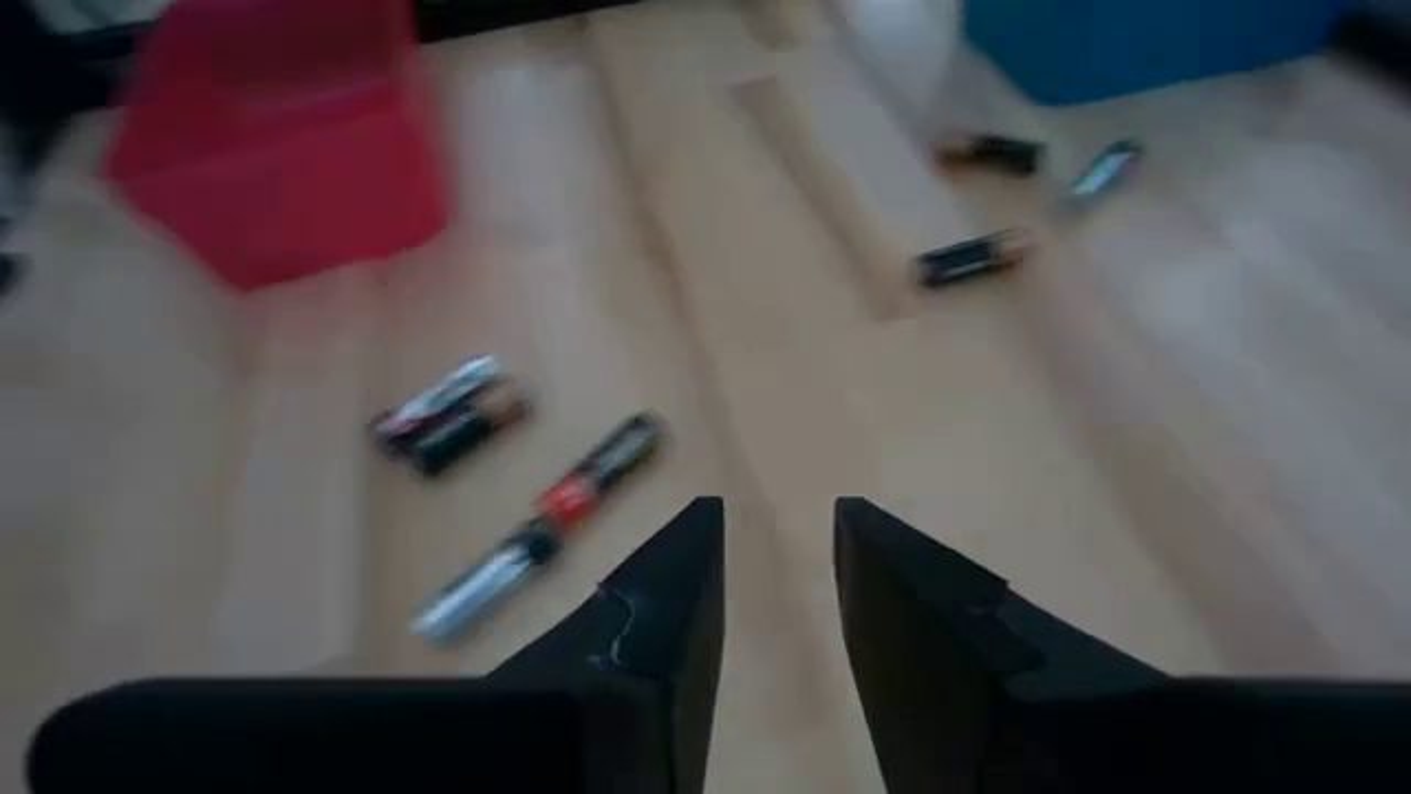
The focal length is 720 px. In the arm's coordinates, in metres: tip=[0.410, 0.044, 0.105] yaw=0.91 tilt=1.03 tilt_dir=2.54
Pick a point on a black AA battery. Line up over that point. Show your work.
Black AA battery: pixel (997, 252)
Where the gripper would land: (795, 725)
Gap right in the picture ~ 0.098 m
Gap up in the picture ~ 0.179 m
Picture right, in the arm's axes = (cos(yaw), sin(yaw)) = (cos(0.91), sin(0.91)) = (0.614, 0.790)
Picture up, in the arm's axes = (-sin(yaw), cos(yaw)) = (-0.790, 0.614)
Move = gap right * picture right + gap up * picture up = 0.098 * (0.614, 0.790) + 0.179 * (-0.790, 0.614) = (-0.081, 0.187) m
New position = tip + move = (0.410, 0.044) + (-0.081, 0.187) = (0.329, 0.231) m
Distance to move = sqrt((-0.081)**2 + 0.187**2) = 0.204 m
Lined up before the move (within 0.02 m)? 0.204 >= 0.02, so no
